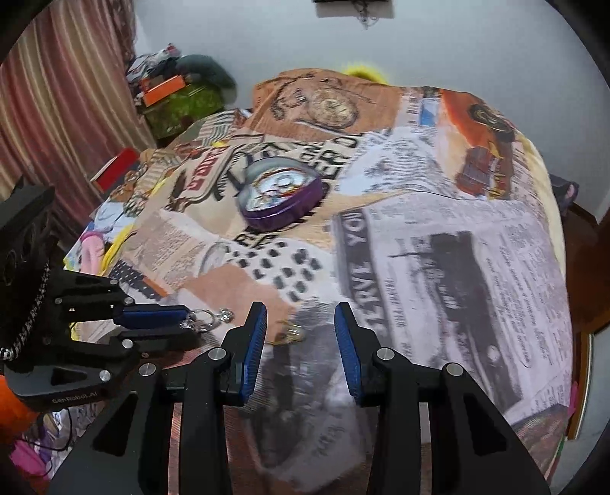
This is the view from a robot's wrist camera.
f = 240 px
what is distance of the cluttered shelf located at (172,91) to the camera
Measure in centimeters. 107 cm
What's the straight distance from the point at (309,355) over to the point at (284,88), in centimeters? 61 cm
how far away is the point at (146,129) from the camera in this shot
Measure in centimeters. 132 cm
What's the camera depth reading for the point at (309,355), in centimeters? 14 cm
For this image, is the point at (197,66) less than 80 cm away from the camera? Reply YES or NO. NO
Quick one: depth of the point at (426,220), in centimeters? 20 cm
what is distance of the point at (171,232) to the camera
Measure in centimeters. 27 cm
